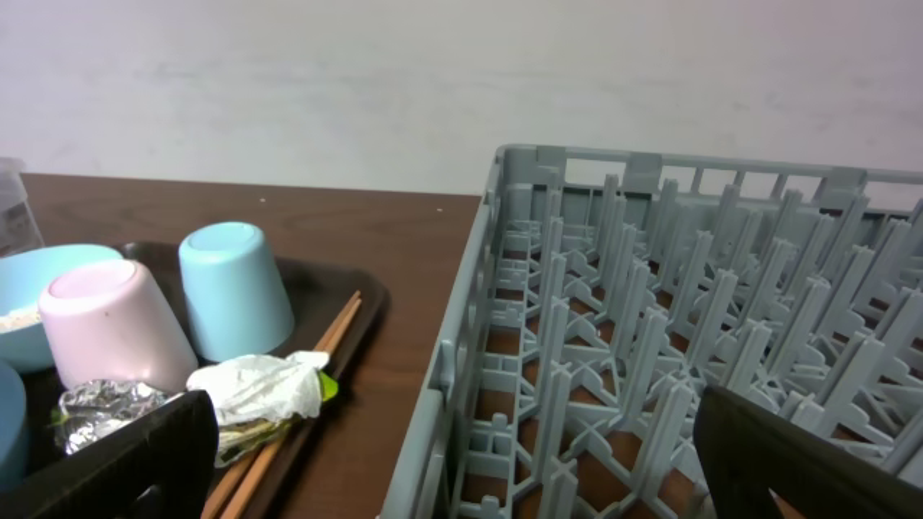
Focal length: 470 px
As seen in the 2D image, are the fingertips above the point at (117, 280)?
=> No.
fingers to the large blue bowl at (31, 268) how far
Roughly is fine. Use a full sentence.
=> Measured from the fingertips, the large blue bowl at (31, 268) is 41 cm away.
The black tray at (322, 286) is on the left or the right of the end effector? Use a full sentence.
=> In this image, the black tray sits on the gripper's left.
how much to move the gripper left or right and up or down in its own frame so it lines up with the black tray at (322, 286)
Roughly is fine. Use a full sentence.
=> The sideways and vertical offset from the gripper's axis to the black tray at (322, 286) is 12 cm left and 13 cm down.
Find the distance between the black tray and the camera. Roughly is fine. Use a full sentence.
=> Along the camera's viewing axis, the black tray is 42 cm out.
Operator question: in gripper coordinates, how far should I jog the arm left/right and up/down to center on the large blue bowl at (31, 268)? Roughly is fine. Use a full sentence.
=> The sideways and vertical offset from the gripper's axis to the large blue bowl at (31, 268) is 33 cm left and 8 cm down.
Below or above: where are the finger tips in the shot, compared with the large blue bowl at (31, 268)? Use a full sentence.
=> In the shot, the finger tips are below the large blue bowl at (31, 268).
